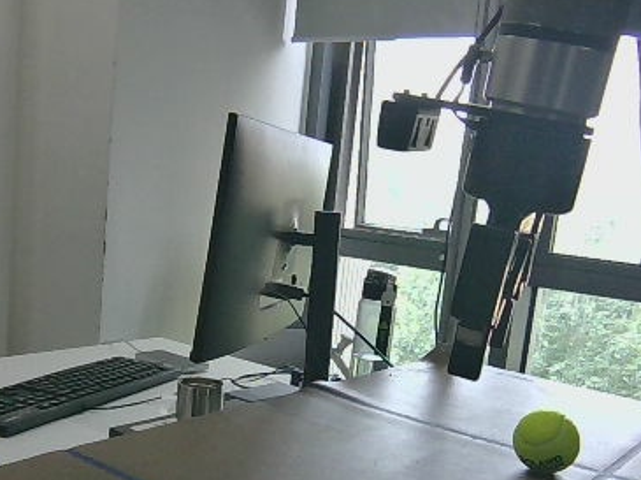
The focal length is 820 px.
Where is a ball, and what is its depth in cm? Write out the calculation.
Location: (547, 438)
Opposite edges: (523, 418), (569, 464)
Apparent size = √((569 - 523)² + (464 - 418)²) = 65 px
True size ≈ 6.5 cm
Distance = focal length × true size / apparent size = 820 × 6.5 / 65 = 82.0 cm
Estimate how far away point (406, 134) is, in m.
0.52
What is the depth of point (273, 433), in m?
0.90
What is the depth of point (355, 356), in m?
1.44
